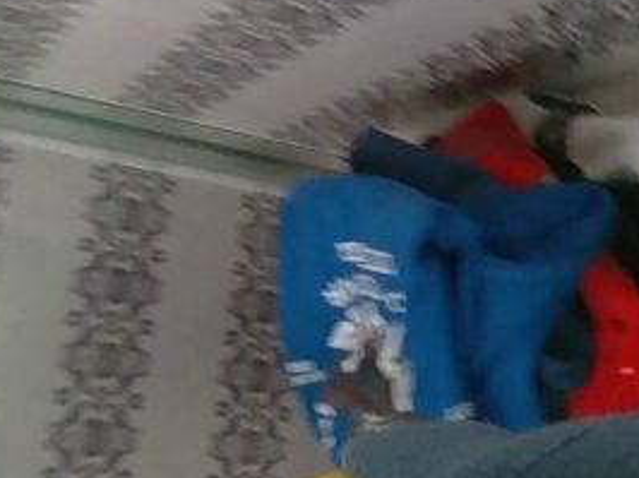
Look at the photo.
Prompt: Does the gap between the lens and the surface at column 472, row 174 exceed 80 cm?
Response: No.

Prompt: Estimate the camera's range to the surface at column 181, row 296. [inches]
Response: Roughly 31.9 in.

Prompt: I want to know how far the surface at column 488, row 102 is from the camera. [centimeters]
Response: It's roughly 65.7 cm from the lens.

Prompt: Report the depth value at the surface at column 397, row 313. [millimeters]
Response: I'd say 510 mm.

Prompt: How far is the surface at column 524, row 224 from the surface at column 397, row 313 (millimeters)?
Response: Somewhere around 83 mm.

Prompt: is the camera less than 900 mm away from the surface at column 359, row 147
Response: Yes.

